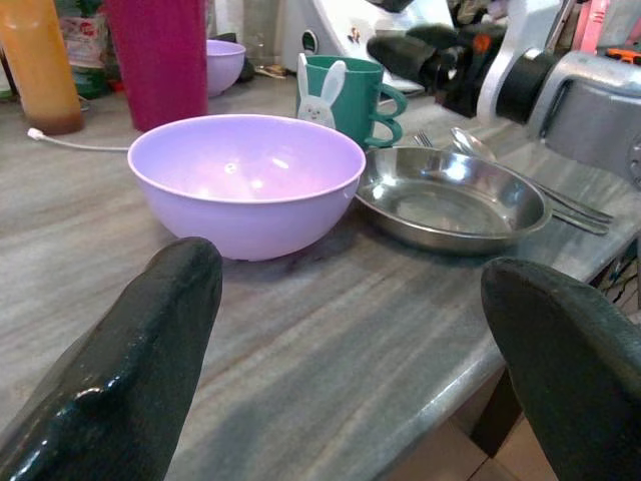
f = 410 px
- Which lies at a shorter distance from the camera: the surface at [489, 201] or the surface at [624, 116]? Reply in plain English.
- Checking the surface at [489, 201] against the surface at [624, 116], the one with less depth is the surface at [624, 116].
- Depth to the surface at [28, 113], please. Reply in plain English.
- The surface at [28, 113] has a depth from the camera of 15.9 in.
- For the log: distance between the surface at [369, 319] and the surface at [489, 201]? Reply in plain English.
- distance from the surface at [369, 319] to the surface at [489, 201] is roughly 7.1 in
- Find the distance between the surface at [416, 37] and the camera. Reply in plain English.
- The range from the camera to the surface at [416, 37] is 12.3 in.
